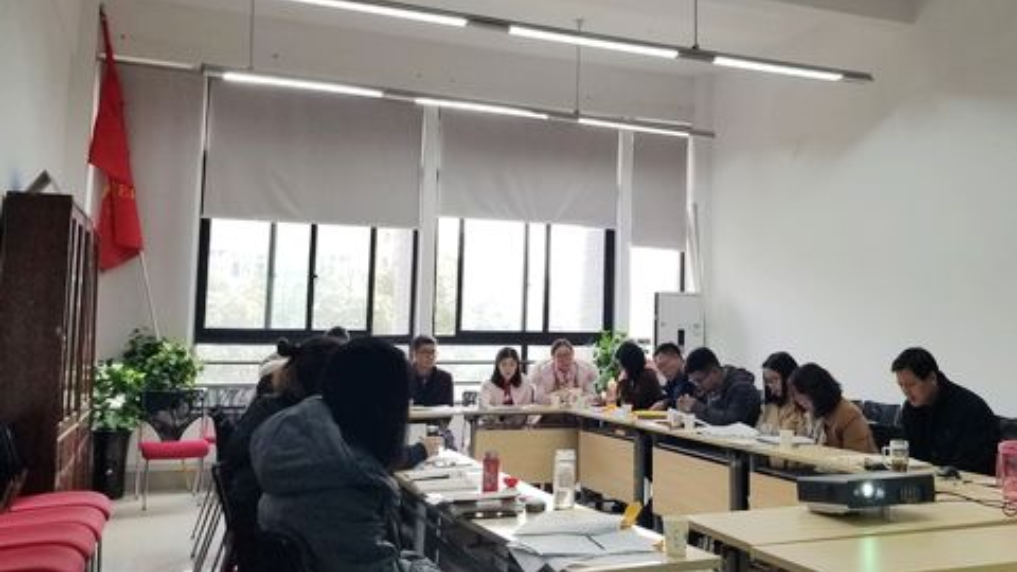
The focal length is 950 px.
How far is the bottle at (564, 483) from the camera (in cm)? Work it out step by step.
Edge pixels: (564, 448), (564, 509)
Real span ~ 21.3 cm
Span in pixels = 509 - 448 = 61 px
Distance from the camera = focal length * real span / span in pixels = 950 * 21.3 / 61 = 331.7 cm
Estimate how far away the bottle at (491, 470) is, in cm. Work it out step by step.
Edge pixels: (491, 452), (491, 492)
Real span ~ 15.1 cm
Span in pixels = 492 - 452 = 40 px
Distance from the camera = focal length * real span / span in pixels = 950 * 15.1 / 40 = 358.6 cm
